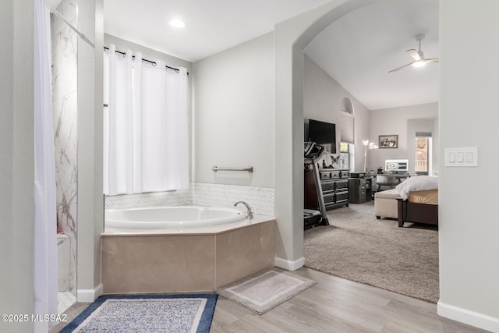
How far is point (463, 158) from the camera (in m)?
1.84
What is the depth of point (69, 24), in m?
2.05
